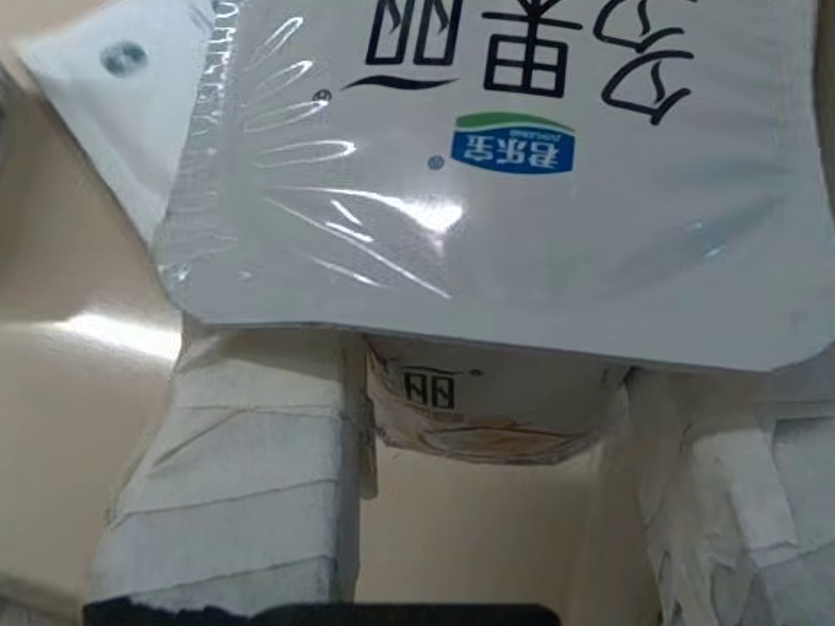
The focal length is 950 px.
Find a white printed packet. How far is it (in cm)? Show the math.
Location: (499, 160)
Edges: (203, 76), (815, 132)
Size in pixels = √((815 − 203)² + (132 − 76)²) = 615 px
True size ≈ 6.3 cm
Depth = focal length × true size / size in pixels = 950 × 6.3 / 615 = 9.7 cm
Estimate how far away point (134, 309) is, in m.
0.232
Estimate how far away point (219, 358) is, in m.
0.091
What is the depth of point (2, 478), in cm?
21.2
